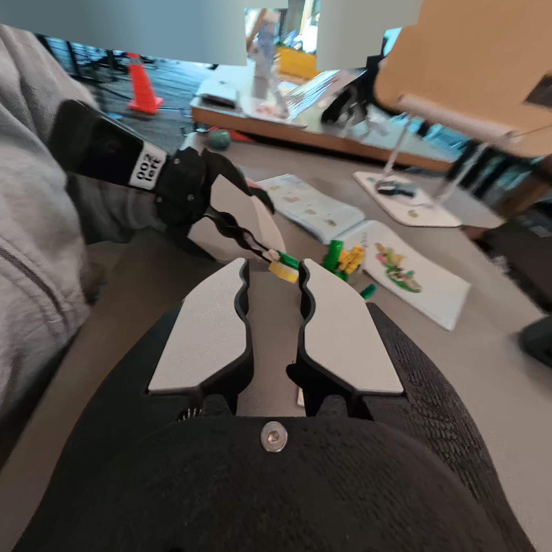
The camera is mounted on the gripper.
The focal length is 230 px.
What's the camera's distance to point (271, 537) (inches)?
1.5
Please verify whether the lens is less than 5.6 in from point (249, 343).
Yep
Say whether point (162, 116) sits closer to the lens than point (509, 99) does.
Nope
